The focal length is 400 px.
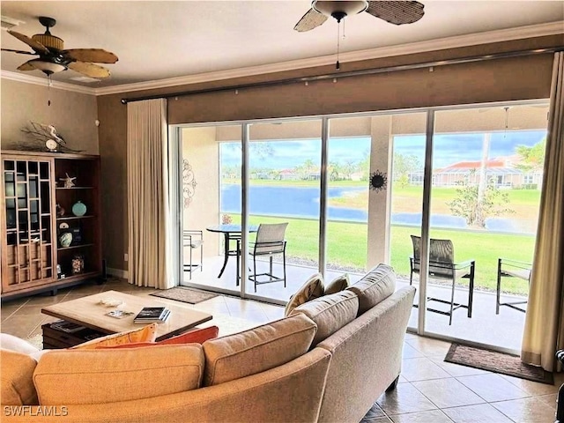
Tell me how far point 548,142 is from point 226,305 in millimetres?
3613

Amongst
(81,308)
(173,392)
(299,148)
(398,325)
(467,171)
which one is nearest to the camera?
(173,392)

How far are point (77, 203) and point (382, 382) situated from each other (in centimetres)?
471

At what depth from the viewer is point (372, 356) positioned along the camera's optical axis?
7.45ft

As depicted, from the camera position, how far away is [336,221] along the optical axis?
14.9 feet

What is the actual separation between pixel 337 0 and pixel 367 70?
1.95 metres

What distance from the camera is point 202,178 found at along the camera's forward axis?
5.66 meters

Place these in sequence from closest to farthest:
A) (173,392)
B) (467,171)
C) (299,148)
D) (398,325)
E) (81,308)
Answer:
(173,392), (398,325), (81,308), (467,171), (299,148)

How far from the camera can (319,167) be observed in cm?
461

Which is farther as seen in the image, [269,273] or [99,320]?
[269,273]

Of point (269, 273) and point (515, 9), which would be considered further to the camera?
point (269, 273)

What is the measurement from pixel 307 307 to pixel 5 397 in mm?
1238

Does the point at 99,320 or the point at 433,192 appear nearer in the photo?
the point at 99,320

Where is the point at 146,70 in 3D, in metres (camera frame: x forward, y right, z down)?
(4.81, -1.61, -1.69)

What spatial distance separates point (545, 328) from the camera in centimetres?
327

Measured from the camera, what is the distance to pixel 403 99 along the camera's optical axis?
387 cm

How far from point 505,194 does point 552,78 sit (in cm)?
109

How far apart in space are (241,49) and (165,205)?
7.82ft

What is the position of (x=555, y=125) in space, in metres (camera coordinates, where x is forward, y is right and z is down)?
(3.14, 2.13, -0.67)

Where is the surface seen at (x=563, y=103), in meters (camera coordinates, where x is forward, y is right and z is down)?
(3.10, 2.17, -0.83)

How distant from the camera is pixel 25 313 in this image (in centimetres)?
443

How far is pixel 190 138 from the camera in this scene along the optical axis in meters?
5.62

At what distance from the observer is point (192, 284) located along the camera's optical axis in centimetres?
563
